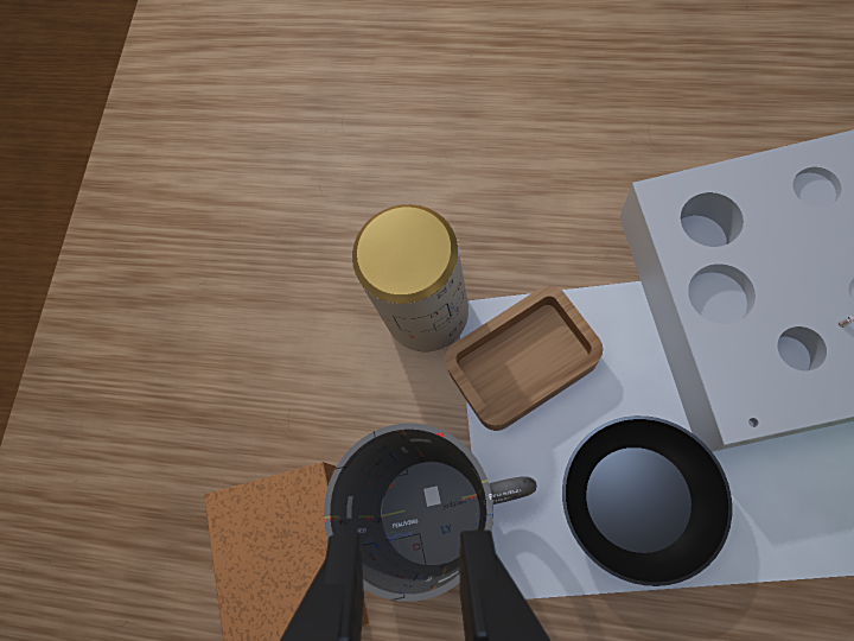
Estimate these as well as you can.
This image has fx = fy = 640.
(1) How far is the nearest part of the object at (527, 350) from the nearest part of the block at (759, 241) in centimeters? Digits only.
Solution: 5
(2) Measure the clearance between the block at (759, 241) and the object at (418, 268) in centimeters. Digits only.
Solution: 13
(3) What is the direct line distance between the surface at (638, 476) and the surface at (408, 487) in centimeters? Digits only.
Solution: 16
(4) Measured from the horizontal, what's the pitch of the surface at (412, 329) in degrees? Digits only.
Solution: 90
